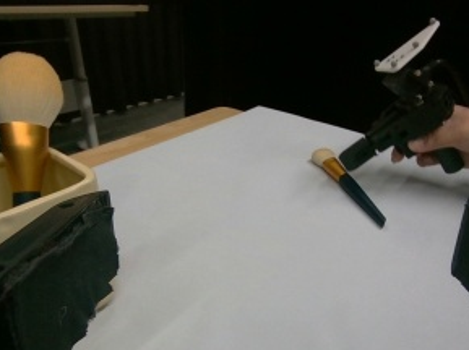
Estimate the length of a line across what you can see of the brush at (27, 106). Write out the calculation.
True size ≈ 8.0 cm
Endpoints: (13, 52), (43, 169)
Size in pixels = √((43 - 13)² + (169 - 52)²) = 121 px
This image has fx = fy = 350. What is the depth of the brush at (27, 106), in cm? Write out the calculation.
Depth = focal length × true size / size in pixels = 350 × 8.0 / 121 = 23.1 cm
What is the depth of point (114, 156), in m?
0.527
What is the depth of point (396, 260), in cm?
33.8
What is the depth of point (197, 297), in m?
0.283
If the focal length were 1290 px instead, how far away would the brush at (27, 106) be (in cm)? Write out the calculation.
Depth = focal length × true size / size in pixels = 1290 × 8.0 / 121 = 85.3 cm
